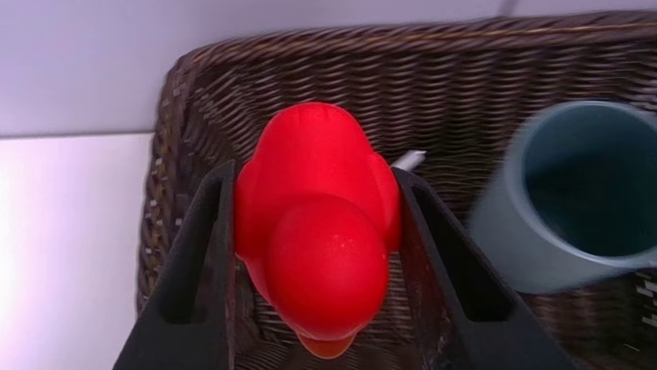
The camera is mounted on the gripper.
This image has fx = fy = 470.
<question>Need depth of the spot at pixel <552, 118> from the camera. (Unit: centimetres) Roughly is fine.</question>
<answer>Maybe 21 centimetres.</answer>
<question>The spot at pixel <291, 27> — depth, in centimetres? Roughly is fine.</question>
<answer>25 centimetres from the camera.</answer>
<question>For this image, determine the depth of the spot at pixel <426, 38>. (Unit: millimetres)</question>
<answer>Looks like 248 millimetres.</answer>
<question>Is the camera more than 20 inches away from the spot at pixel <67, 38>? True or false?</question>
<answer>false</answer>
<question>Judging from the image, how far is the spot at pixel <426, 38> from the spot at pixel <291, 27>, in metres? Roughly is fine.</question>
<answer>It's about 0.07 metres.</answer>
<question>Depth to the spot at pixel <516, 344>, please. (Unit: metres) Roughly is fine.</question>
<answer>About 0.09 metres.</answer>
